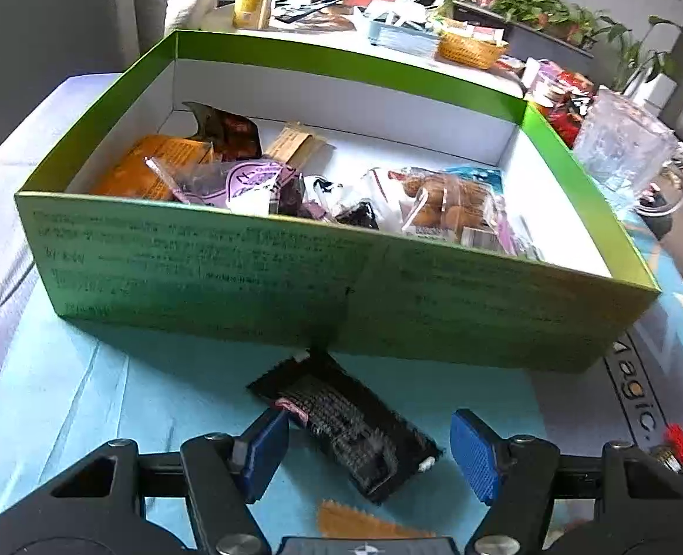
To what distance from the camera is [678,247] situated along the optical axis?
1596mm

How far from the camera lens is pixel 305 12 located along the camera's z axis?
0.852 metres

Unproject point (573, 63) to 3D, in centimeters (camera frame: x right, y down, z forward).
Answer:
(145.7, -141.7, 231.2)

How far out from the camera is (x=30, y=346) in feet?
0.509

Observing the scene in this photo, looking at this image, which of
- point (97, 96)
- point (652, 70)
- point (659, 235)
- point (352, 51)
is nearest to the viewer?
point (352, 51)

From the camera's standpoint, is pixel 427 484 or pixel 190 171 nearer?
pixel 427 484

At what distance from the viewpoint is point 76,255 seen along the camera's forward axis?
0.144 meters

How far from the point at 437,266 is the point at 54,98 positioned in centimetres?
35.6

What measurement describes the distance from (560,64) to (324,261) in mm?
2905

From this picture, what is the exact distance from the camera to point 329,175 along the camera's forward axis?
283 mm

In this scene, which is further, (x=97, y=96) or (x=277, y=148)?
(x=97, y=96)

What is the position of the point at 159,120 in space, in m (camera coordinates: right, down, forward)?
(-0.126, -0.111, 0.274)

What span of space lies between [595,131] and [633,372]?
0.206m

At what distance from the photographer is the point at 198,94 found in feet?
0.970

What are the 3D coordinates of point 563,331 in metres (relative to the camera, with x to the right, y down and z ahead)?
(0.101, 0.023, 0.182)

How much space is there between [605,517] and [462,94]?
1.011ft

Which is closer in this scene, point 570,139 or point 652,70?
point 570,139

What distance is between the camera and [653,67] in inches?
84.72

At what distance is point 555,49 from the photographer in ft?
7.339

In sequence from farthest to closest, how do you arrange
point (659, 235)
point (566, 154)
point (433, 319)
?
point (659, 235) > point (566, 154) > point (433, 319)

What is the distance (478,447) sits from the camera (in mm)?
104

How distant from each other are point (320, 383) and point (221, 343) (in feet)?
0.156

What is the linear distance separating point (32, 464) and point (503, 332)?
0.200 m
